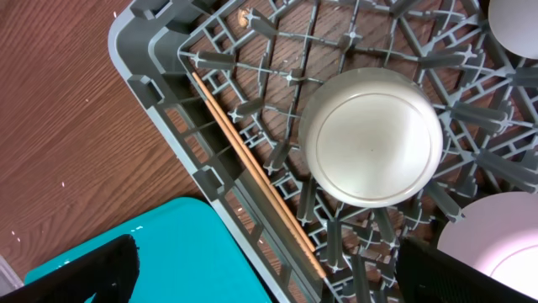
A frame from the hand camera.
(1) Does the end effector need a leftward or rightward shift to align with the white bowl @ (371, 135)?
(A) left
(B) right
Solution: (B) right
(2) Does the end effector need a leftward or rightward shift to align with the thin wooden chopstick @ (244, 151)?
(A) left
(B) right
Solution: (A) left
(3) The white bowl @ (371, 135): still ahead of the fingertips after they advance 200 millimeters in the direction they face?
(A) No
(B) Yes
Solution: (A) No
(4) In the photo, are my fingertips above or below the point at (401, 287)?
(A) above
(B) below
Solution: (A) above
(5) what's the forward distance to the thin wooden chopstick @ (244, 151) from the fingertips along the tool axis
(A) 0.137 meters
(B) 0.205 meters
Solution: (B) 0.205 meters
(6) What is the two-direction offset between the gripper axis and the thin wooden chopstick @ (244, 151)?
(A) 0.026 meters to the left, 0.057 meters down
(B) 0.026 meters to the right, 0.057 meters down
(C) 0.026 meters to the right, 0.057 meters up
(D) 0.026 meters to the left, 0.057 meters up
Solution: (A) 0.026 meters to the left, 0.057 meters down
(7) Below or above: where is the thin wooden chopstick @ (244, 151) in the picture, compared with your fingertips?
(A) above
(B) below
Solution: (A) above
